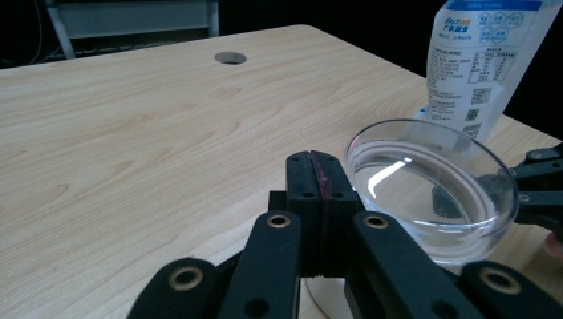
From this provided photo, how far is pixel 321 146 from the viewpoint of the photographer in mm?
309

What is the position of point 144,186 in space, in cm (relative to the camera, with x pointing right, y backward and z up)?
(-11.5, -24.0, -2.2)

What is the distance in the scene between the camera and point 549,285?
8.52 inches

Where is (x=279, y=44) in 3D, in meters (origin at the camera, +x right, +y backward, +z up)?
(-0.004, -0.515, 0.206)

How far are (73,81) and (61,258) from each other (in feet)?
0.813

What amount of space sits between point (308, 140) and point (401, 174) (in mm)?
147

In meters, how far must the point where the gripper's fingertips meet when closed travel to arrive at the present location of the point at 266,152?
0.181

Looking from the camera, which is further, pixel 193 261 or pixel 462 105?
pixel 462 105

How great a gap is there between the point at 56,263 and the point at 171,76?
26.5 cm

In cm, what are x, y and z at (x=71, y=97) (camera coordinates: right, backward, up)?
(-23.6, -32.0, 7.0)

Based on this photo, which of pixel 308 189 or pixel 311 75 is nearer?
pixel 308 189

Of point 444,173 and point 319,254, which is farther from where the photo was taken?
point 444,173

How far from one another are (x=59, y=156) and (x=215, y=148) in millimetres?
136

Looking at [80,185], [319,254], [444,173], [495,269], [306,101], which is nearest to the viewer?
[495,269]

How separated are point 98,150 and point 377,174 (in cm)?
24.5

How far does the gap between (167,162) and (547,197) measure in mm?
283

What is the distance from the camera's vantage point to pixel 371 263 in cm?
6.1

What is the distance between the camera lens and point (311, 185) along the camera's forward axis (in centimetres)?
8.9

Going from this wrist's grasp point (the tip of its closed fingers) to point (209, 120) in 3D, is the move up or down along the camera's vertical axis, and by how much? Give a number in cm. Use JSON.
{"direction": "up", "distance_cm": 5.1}

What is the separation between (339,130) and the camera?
33.5 centimetres

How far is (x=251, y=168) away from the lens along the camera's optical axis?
272 mm

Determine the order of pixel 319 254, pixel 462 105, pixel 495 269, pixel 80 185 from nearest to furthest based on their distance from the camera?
1. pixel 495 269
2. pixel 319 254
3. pixel 80 185
4. pixel 462 105

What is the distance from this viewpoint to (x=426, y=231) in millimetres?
136

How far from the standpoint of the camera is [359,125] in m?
0.349

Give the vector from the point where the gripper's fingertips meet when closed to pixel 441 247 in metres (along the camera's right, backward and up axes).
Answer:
(0.068, -0.026, -0.035)

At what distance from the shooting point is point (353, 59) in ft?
1.658

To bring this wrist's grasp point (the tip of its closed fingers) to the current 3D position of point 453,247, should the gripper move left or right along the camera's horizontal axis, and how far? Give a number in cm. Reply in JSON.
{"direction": "right", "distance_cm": 7.4}
